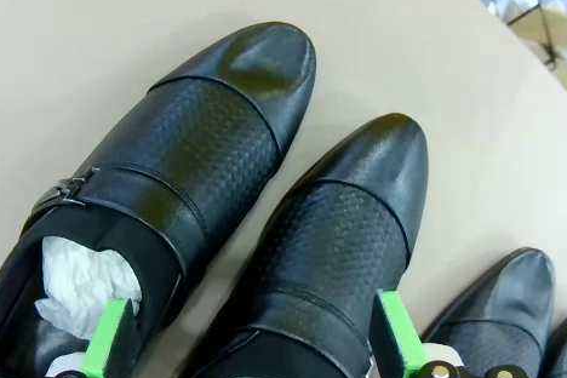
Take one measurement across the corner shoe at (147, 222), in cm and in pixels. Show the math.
Real size ≈ 7.2 cm
Edges: (75, 172), (206, 264)
Apparent size = √((206 - 75)² + (264 - 172)²) = 160 px
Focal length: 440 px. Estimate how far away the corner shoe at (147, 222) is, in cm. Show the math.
Depth = focal length × real size / apparent size = 440 × 7.2 / 160 = 19.8 cm
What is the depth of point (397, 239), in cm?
22.7
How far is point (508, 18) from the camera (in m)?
1.285
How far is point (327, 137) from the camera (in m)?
0.278
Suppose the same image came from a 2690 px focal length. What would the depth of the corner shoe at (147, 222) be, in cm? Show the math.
Depth = focal length × real size / apparent size = 2690 × 7.2 / 160 = 121.0 cm
